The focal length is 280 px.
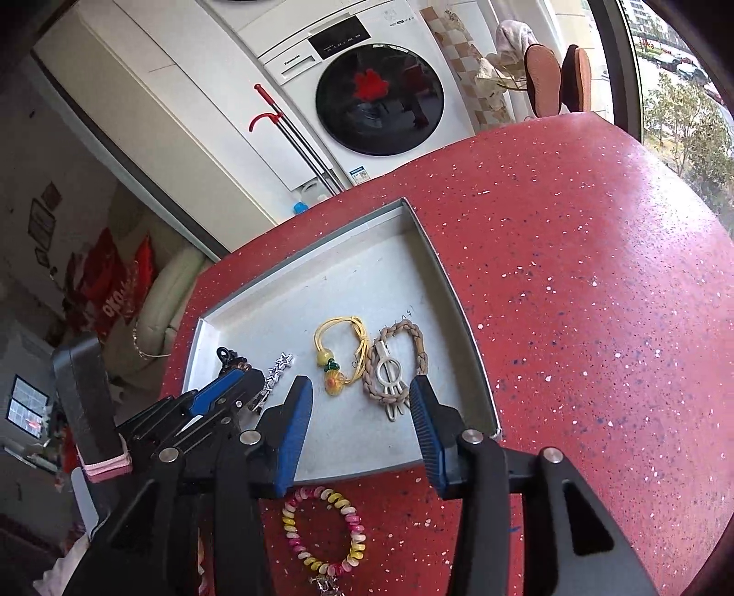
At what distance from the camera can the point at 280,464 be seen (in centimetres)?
7.1

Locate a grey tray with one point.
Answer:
(449, 295)

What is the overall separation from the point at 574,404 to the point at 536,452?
3.6cm

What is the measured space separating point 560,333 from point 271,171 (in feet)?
4.208

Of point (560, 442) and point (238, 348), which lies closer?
point (560, 442)

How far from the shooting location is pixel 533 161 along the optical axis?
22.9cm

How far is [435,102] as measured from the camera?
0.834m

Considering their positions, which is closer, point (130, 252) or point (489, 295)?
point (489, 295)

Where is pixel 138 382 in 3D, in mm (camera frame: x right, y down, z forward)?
(-1217, 382, 1172)

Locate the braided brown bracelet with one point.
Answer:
(418,338)

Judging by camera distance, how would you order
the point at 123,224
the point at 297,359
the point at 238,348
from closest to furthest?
1. the point at 297,359
2. the point at 238,348
3. the point at 123,224

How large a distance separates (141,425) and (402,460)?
0.195 m

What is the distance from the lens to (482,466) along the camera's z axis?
63mm

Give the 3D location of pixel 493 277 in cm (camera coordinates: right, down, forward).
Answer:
(10.0, -2.7, 19.3)

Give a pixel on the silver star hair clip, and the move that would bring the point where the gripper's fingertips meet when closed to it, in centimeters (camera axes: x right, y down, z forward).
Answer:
(275,366), offset (-7.7, 1.2, 11.8)

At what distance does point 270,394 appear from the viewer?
237 millimetres

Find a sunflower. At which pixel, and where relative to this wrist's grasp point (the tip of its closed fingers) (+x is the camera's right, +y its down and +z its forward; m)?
[341,352], offset (-0.015, -0.005, 0.094)

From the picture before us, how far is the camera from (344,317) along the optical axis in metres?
0.220

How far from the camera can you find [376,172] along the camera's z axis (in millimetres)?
1121

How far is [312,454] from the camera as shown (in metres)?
0.187

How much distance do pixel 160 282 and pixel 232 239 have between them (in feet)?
1.143
